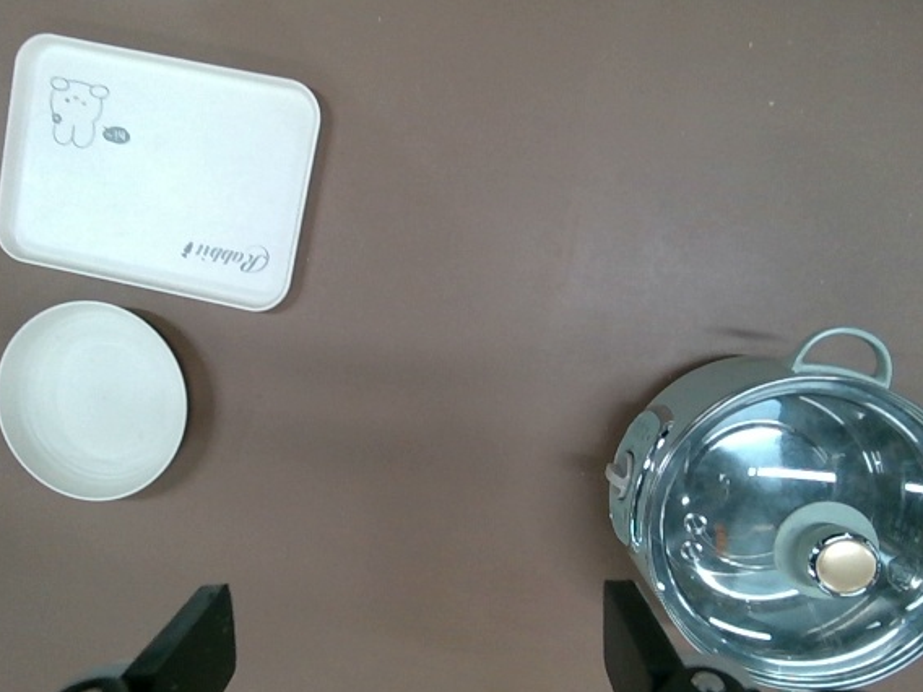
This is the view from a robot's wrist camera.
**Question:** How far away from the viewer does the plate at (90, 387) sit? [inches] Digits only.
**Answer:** 25.0

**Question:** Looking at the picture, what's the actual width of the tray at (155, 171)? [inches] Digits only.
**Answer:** 8.7

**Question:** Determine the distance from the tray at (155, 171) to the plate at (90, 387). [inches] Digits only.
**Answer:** 9.0

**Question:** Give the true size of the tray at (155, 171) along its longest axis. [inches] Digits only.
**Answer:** 12.2

